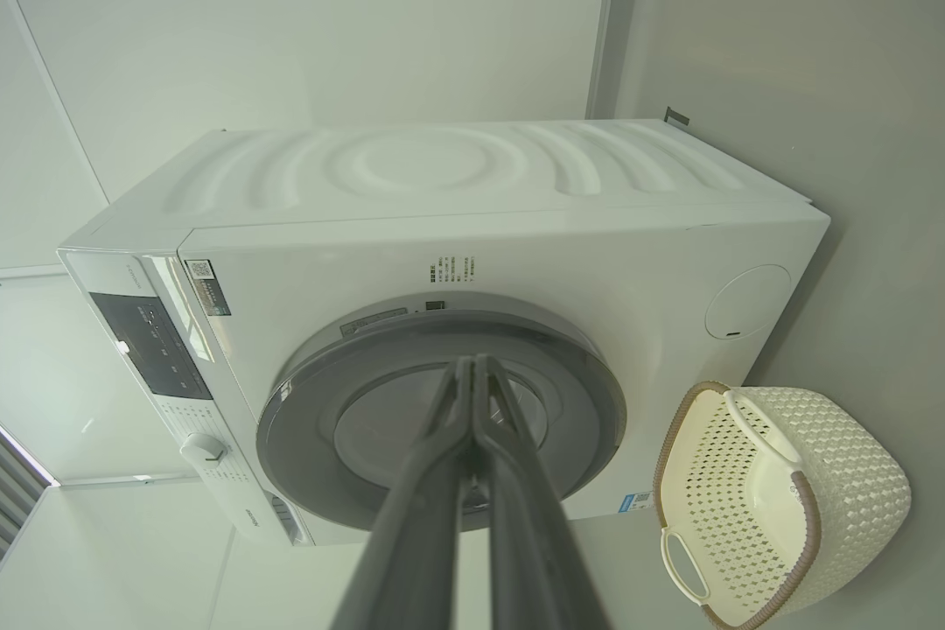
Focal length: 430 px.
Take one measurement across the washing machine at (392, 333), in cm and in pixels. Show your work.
Real size ≈ 75.0 cm
Endpoints: (111, 342), (774, 322)
Size in the image = √((774 - 111)² + (342 - 322)²) = 663 px
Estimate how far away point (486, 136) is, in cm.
63.6
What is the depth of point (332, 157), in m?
0.55
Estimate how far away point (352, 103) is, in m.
0.88
